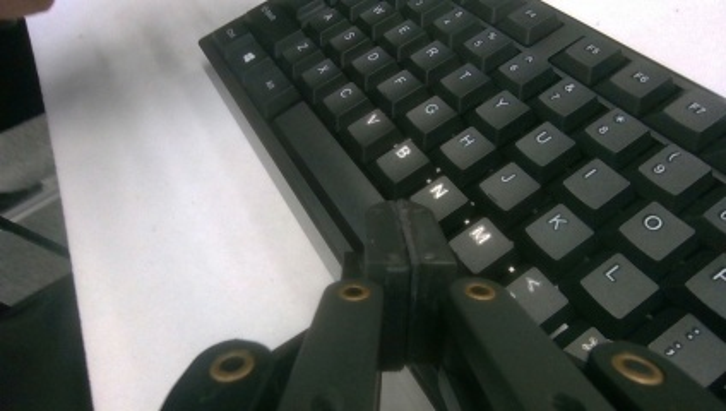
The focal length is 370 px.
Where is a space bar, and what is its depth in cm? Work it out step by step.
Location: (346, 192)
Endpoints: (312, 185), (348, 156)
Apparent size = √((348 - 312)² + (185 - 156)²) = 46 px
Actual size ≈ 1.6 cm
Distance = focal length · actual size / apparent size = 370 · 1.6 / 46 = 12.9 cm
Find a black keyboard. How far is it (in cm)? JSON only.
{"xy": [468, 107], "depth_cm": 13.1}
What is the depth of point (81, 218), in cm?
16.0
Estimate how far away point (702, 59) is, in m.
0.150
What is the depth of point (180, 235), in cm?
14.7
